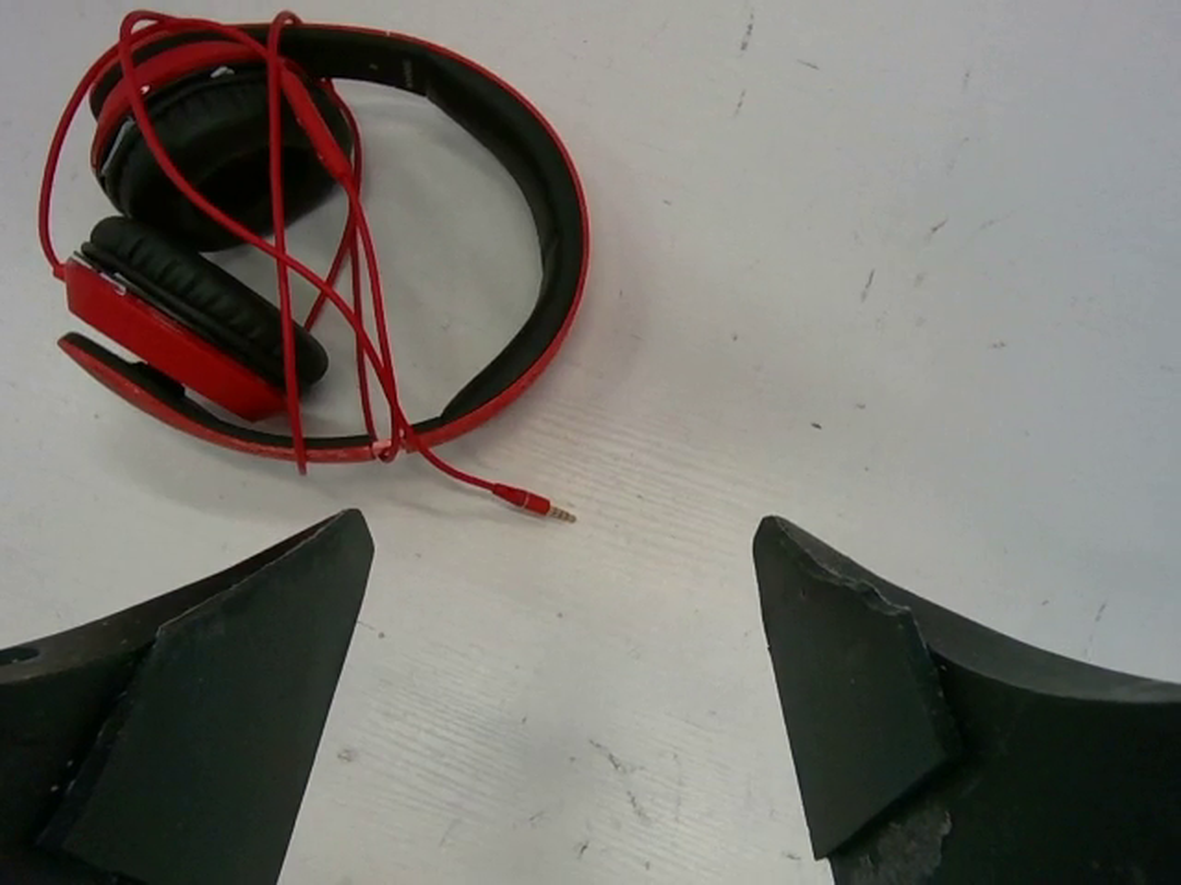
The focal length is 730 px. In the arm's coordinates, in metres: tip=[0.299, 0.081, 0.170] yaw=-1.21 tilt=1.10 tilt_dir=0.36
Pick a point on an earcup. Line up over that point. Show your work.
Earcup: pixel (214, 305)
Spot straight below the gripper: (569, 572)
Offset right in the image ≈ -0.116 m
Offset up in the image ≈ 0.080 m
Image right, in the arm's axes = (cos(yaw), sin(yaw)) = (cos(-1.21), sin(-1.21)) = (0.353, -0.936)
Image up, in the arm's axes = (-sin(yaw), cos(yaw)) = (0.936, 0.353)
Move = offset right · image right + offset up · image up = -0.116 · (0.353, -0.936) + 0.080 · (0.936, 0.353) = (0.034, 0.137) m
Target = tip + move = (0.299, 0.081) + (0.034, 0.137) = (0.333, 0.218) m
Distance to move = √(0.034² + 0.137²) = 0.141 m
Lined up to begin with (within 0.02 m)? 0.141 ≥ 0.02, so no
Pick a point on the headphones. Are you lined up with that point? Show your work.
Headphones: pixel (187, 91)
Spot straight below the gripper: (569, 572)
Offset right in the image ≈ -0.128 m
Offset up in the image ≈ 0.151 m
Image right, in the arm's axes = (cos(yaw), sin(yaw)) = (cos(-1.21), sin(-1.21)) = (0.353, -0.936)
Image up, in the arm's axes = (-sin(yaw), cos(yaw)) = (0.936, 0.353)
Move = offset right · image right + offset up · image up = -0.128 · (0.353, -0.936) + 0.151 · (0.936, 0.353) = (0.096, 0.173) m
Target = tip + move = (0.299, 0.081) + (0.096, 0.173) = (0.395, 0.254) m
Distance to move = √(0.096² + 0.173²) = 0.198 m
Lined up (within 0.02 m)? 0.198 ≥ 0.02, so no
